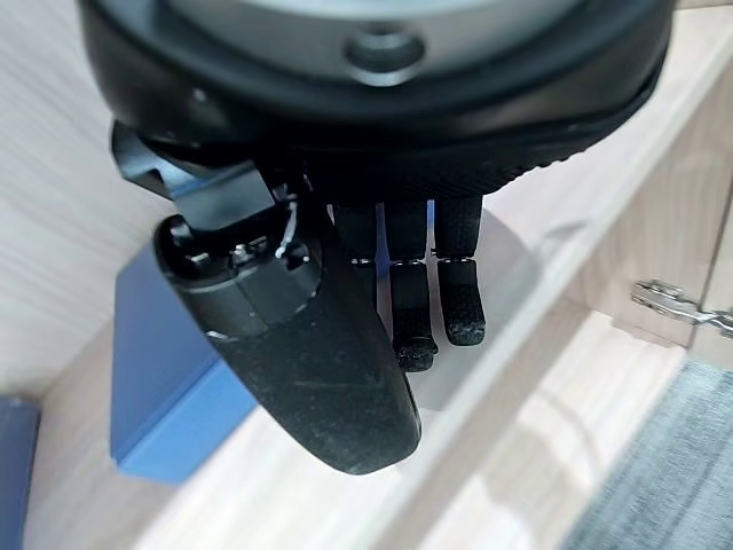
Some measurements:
In camera coordinates, pixel x=517, y=340 has a depth of 128 mm.
Pixel x=314, y=394 has a depth from the camera of 70 mm.
Looking through the camera, pixel x=212, y=38 is about 42 mm away.
